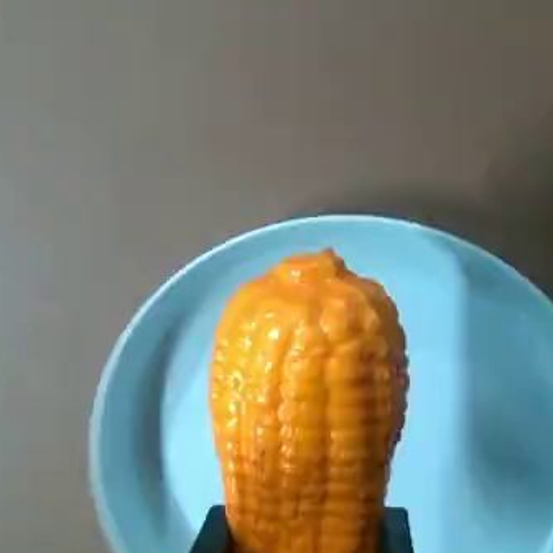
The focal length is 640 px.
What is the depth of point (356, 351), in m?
0.130
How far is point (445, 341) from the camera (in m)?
0.224
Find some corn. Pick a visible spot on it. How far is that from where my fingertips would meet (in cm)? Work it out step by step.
Where the fingertips would meet: pixel (311, 535), depth ≈ 15.6 cm
Corn: pixel (308, 359), depth ≈ 12.7 cm
Forward = object depth − fingertip depth = 12.7 − 15.6 = -2.9 cm
Right of the fingertips ≈ 0.1 cm
Down from the fingertips ≈ -4.5 cm
Straight-line distance = √(forward² + right² + down²) = √((-2.9)² + 0.1² + (-4.5)²) = 5.4 cm
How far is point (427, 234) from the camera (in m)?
0.205
